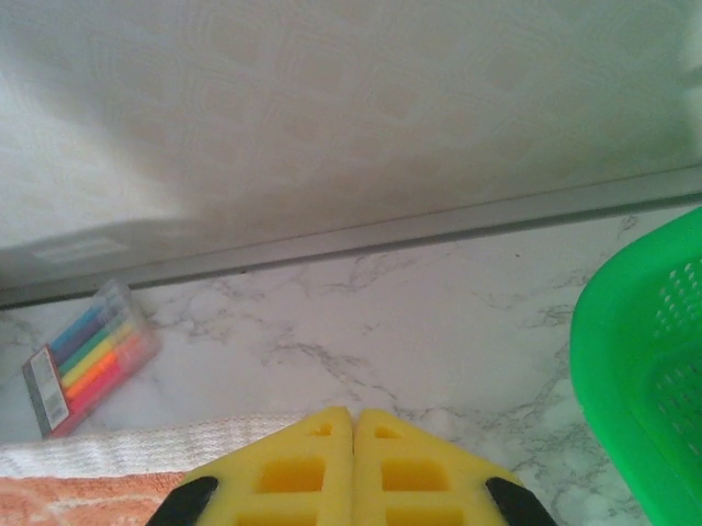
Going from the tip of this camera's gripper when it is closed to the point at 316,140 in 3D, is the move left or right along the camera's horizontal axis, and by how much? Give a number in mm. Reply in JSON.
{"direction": "left", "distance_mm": 24}

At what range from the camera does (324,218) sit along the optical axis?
0.388m

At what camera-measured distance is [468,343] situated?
304 mm

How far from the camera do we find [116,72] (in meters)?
0.237

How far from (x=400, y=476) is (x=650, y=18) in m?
0.245

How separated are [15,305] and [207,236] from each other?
0.306 meters

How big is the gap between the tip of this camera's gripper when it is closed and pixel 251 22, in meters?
0.200

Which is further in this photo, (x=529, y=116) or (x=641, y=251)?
(x=529, y=116)

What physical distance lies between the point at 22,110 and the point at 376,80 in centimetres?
21.8

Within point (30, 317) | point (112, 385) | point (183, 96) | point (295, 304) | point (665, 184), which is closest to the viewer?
point (183, 96)

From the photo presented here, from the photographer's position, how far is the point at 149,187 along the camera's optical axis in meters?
0.344

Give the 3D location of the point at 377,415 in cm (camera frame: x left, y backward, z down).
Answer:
(-0.5, -8.6, 3.0)

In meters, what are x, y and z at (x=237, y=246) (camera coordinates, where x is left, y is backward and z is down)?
(0.112, -0.426, -0.020)

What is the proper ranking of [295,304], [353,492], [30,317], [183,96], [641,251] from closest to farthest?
1. [353,492]
2. [641,251]
3. [183,96]
4. [295,304]
5. [30,317]

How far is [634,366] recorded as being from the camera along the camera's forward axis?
0.795ft

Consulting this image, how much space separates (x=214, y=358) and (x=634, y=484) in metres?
0.317

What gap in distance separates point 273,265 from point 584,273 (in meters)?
0.255

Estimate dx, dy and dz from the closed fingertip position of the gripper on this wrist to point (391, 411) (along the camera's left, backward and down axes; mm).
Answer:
(-28, -213, 67)

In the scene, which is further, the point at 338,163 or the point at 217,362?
the point at 217,362

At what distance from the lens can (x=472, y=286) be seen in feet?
1.048

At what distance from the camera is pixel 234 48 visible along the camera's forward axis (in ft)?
0.730

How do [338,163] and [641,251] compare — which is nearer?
[641,251]

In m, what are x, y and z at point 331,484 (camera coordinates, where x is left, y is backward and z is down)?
(0.003, -0.062, 0.032)

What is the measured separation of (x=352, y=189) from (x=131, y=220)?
0.211 meters

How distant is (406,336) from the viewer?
323 mm

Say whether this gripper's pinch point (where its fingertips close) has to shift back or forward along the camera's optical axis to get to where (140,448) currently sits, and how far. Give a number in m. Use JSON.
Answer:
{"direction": "forward", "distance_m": 0.088}

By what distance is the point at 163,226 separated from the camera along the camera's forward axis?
1.322 feet
